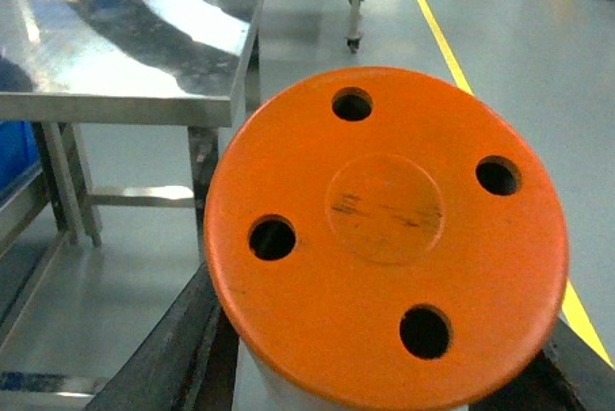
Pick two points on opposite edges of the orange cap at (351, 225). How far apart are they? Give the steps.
Actual size ≈ 4.4 cm
Edge pixels: (221, 160), (552, 326)
Size in pixels = √((552 − 221)² + (326 − 160)²) = 370 px
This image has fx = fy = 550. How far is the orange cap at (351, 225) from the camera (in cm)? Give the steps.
Depth = focal length × actual size ÷ size in pixels = 550 × 4.4 ÷ 370 = 6.5 cm
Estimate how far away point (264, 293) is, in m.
0.06
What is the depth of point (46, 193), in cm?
143.0
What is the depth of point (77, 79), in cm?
68.0
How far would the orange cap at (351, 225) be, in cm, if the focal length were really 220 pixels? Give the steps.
Depth = focal length × actual size ÷ size in pixels = 220 × 4.4 ÷ 370 = 2.6 cm
